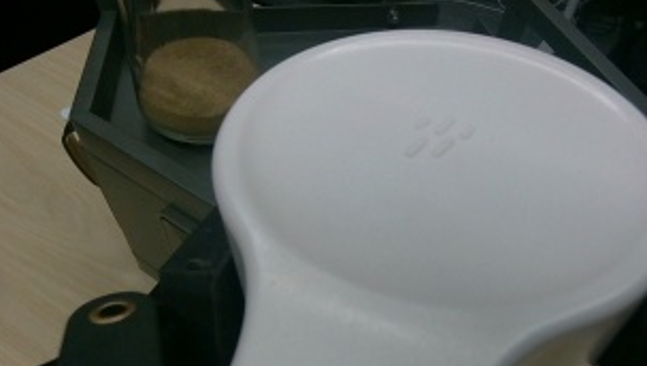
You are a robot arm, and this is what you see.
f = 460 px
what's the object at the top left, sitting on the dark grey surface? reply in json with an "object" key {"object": "clear glass container with brown grainy stuff inside"}
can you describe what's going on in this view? a big smooth white rounded part with a small raised logo fills much of the view. behind it there's a dark grey tray-like surface holding a clear glass container with brown grainy stuff in it. a light wood surface shows on the left, and a black piece with a metal-ringed hole sits at the bottom left.
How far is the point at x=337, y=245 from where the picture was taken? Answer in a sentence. The distance from the camera to the point at x=337, y=245 is 6.4 centimeters.
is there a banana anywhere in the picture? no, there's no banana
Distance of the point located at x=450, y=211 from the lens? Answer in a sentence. The depth at the point located at x=450, y=211 is 6.7 centimeters.
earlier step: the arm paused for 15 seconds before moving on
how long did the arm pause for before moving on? it paused for 15 seconds.
